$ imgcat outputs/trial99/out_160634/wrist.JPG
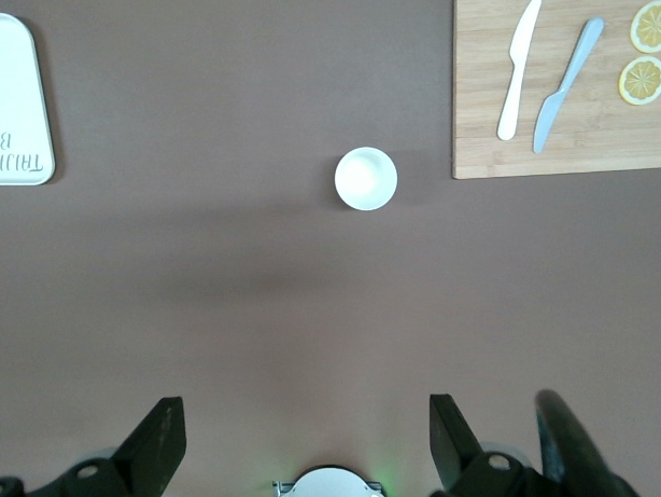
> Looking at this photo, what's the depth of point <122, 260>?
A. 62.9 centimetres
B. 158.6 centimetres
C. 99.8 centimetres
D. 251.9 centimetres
A
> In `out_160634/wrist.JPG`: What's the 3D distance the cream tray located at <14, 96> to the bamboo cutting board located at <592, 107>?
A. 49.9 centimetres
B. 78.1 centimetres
B
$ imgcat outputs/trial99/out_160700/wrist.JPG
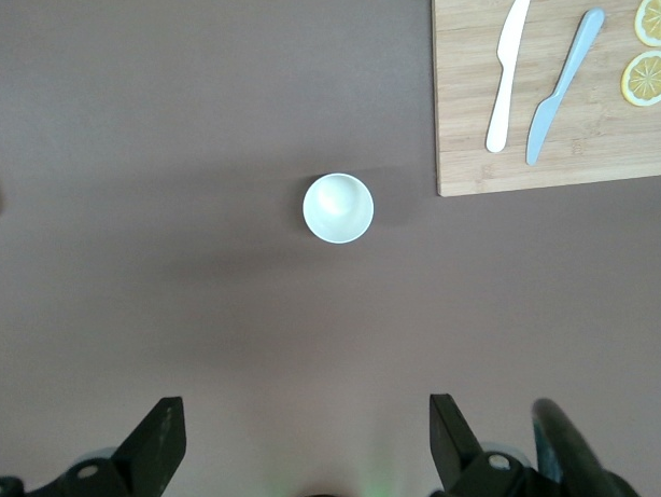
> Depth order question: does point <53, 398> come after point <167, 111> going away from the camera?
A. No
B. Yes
B
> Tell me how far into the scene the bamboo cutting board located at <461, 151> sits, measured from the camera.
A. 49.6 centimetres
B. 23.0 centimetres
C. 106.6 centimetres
A
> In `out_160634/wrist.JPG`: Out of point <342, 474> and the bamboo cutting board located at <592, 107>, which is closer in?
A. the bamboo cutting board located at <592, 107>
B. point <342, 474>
A
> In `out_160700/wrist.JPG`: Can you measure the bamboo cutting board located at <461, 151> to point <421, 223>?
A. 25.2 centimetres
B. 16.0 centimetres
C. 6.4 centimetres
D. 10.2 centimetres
D
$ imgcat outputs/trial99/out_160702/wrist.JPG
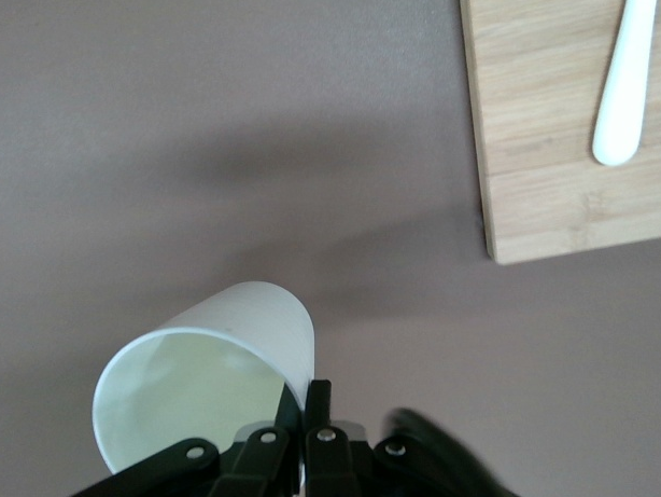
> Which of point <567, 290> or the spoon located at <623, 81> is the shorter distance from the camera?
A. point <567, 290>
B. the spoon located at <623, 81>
B
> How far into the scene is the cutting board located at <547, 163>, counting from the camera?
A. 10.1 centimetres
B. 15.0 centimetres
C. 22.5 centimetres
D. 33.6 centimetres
C
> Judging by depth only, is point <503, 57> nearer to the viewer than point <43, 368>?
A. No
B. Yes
B
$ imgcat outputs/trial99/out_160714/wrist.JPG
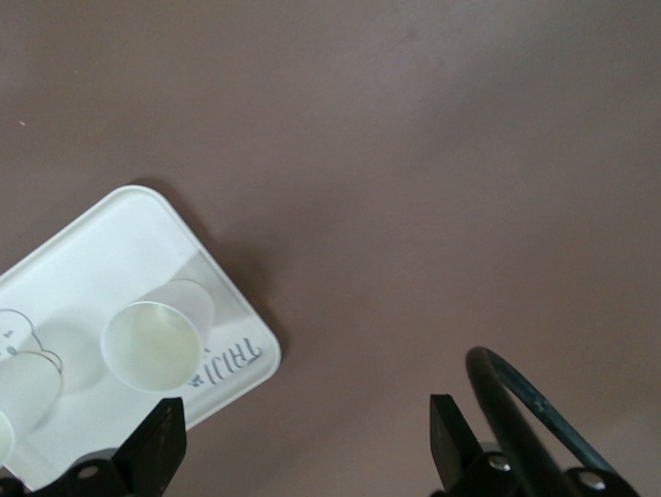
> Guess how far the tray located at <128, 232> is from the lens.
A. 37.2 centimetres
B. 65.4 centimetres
A
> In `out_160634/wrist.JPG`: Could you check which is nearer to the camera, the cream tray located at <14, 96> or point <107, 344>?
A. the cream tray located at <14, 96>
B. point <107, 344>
A
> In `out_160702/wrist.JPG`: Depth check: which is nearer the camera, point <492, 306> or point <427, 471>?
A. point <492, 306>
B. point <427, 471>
B
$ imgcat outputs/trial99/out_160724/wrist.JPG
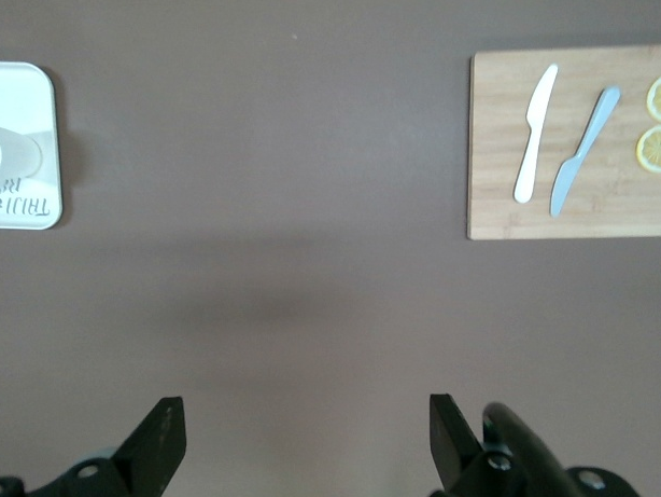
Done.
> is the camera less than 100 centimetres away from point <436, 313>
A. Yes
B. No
A
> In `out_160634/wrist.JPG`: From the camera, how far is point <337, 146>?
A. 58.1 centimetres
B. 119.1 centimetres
A
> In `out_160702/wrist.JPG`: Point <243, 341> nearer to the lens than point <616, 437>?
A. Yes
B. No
A
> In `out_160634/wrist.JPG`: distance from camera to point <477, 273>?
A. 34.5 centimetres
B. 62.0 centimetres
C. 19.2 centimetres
B
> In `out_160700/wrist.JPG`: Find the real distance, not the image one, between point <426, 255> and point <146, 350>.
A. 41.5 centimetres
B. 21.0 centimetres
A
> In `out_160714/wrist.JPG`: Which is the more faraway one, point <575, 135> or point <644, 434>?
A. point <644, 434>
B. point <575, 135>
A
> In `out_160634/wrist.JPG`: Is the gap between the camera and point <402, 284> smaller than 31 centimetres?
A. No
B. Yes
A
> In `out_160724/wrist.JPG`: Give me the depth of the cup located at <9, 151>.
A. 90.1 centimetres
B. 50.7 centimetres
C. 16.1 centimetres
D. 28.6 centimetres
B
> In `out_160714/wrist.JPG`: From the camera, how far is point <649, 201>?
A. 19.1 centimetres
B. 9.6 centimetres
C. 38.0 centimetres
C
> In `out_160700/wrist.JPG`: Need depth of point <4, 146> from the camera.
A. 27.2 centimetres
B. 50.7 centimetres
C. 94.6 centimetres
B
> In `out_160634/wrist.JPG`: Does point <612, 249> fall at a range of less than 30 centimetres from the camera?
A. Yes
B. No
B
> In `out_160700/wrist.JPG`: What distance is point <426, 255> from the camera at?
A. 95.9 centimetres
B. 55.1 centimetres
B
